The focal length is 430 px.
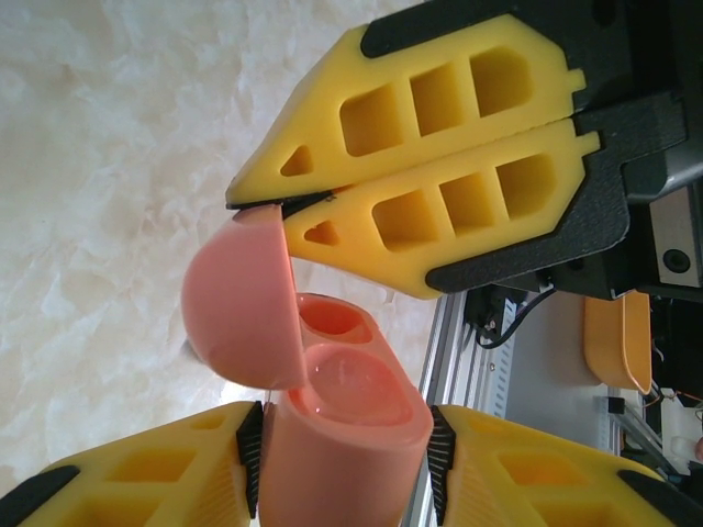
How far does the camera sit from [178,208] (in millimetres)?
271

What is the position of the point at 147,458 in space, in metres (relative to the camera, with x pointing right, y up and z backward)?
(-0.031, -0.030, -0.067)

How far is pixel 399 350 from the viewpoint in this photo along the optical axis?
40.0cm

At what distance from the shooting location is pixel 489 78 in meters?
0.081

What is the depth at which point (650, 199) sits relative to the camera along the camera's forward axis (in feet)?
0.264

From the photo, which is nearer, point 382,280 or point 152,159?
point 382,280

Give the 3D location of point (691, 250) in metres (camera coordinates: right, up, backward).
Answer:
(0.079, 0.004, -0.097)

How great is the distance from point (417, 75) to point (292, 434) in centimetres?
6.3

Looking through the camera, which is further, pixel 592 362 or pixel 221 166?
pixel 592 362

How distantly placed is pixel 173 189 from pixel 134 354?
0.102m

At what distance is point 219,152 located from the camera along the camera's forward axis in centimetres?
29.7

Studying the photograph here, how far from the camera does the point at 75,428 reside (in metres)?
0.217

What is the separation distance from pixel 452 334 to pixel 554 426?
0.283m

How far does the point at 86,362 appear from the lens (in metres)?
0.224

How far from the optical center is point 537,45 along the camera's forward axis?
0.240ft

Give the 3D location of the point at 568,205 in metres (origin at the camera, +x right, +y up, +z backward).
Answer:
(0.042, 0.011, -0.080)

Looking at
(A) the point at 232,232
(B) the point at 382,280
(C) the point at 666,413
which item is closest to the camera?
(A) the point at 232,232

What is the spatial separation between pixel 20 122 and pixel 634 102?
0.863ft

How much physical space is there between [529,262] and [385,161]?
34 mm

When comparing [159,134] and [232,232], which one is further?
[159,134]

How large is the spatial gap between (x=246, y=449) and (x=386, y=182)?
0.054m

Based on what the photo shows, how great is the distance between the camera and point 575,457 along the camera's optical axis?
65mm

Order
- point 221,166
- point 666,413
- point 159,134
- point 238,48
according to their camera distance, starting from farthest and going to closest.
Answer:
point 666,413, point 238,48, point 221,166, point 159,134
